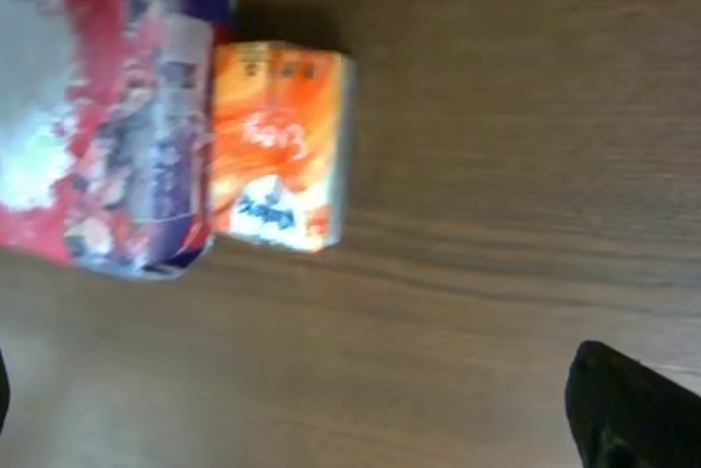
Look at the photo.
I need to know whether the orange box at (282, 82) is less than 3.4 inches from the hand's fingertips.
Nope.
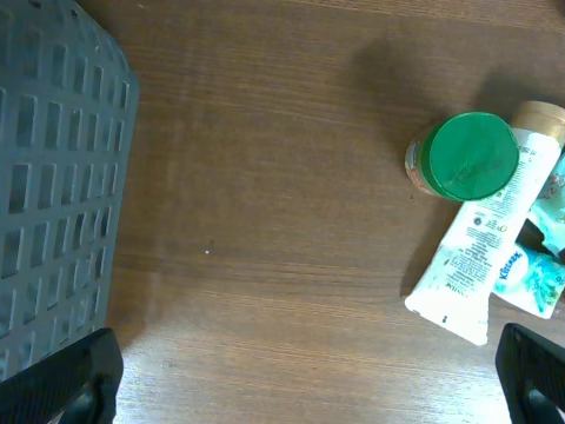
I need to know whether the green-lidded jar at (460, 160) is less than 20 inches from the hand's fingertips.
Yep.
